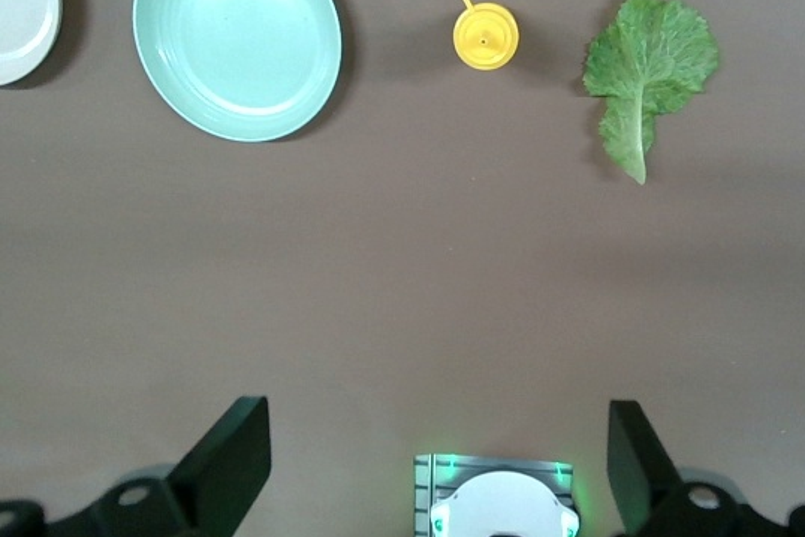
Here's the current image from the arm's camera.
Question: Which has fewer pixel columns between it and the image's right edge: the yellow squeeze bottle located at x=487, y=36 or the green lettuce leaf located at x=647, y=74?
Answer: the green lettuce leaf

Question: Pushing the green lettuce leaf located at x=647, y=74 leftward: does that bring it nearer the image centre?
Answer: yes

